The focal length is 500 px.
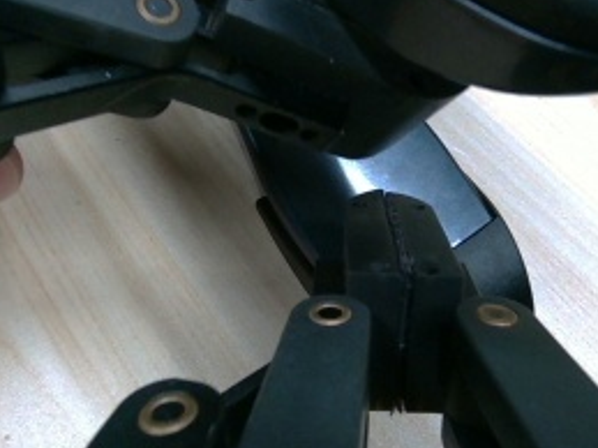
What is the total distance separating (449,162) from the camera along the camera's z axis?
0.112 m

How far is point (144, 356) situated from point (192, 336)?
0.037ft

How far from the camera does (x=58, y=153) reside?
0.472 ft

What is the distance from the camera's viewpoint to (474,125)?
0.147m

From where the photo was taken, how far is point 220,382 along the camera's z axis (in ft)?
0.379

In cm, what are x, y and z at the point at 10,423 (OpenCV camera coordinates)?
(-6.1, 4.2, 11.3)

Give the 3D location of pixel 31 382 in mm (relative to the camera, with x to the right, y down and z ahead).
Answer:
(-59, 35, 117)

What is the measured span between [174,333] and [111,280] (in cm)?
2.1

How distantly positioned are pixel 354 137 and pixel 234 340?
56 mm

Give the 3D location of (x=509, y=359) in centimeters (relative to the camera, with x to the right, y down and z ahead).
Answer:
(2.6, 1.7, 6.1)

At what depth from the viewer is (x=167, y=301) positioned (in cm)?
12.4

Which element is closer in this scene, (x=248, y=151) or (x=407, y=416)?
(x=407, y=416)

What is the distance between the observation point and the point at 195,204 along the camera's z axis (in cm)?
13.6

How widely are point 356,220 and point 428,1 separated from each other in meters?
0.041

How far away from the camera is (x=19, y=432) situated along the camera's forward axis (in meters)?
0.112

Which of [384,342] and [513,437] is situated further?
[384,342]

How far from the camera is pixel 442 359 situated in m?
0.076

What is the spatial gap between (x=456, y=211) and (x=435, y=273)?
3.0 centimetres

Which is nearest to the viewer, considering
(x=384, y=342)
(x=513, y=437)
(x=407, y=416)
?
(x=513, y=437)

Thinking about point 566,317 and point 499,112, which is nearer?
point 566,317

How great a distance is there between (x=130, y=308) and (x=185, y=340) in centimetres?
1.6

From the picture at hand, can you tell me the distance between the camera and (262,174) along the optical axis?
129mm

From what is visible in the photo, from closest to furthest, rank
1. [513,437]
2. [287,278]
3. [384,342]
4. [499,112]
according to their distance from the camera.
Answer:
[513,437] → [384,342] → [287,278] → [499,112]
